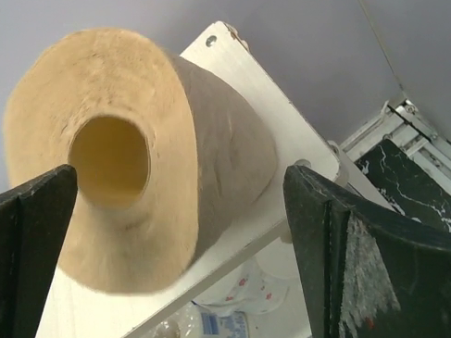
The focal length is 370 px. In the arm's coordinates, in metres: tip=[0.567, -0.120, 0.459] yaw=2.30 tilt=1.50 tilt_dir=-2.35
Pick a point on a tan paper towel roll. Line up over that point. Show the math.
Tan paper towel roll: pixel (171, 152)
Where the gripper would land: (181, 171)
Offset right in the picture ~ -0.001 m
Offset up in the picture ~ 0.008 m
Picture right, in the arm's axes = (cos(yaw), sin(yaw)) = (cos(2.30), sin(2.30)) = (-0.666, 0.746)
Picture up, in the arm's axes = (-sin(yaw), cos(yaw)) = (-0.746, -0.666)
Move = offset right * picture right + offset up * picture up = -0.001 * (-0.666, 0.746) + 0.008 * (-0.746, -0.666) = (-0.005, -0.006) m
Target = tip + move = (0.567, -0.120) + (-0.005, -0.006) = (0.562, -0.126) m
Length of the move = sqrt((-0.005)**2 + (-0.006)**2) = 0.008 m
Already lined up (within 0.02 m)? 0.008 < 0.02, so yes
